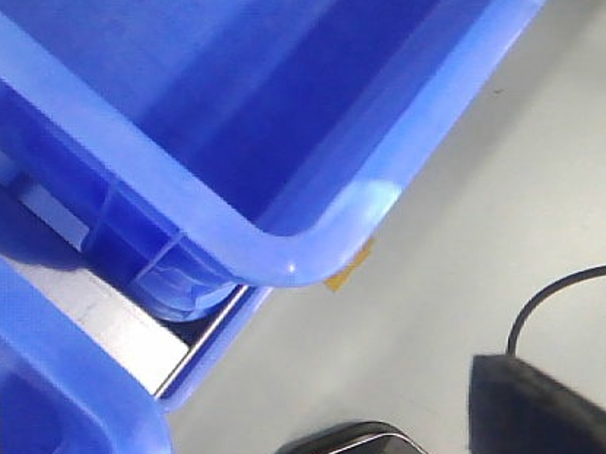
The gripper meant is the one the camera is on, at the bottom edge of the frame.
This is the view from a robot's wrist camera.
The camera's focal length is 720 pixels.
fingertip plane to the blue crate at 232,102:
0.29 m
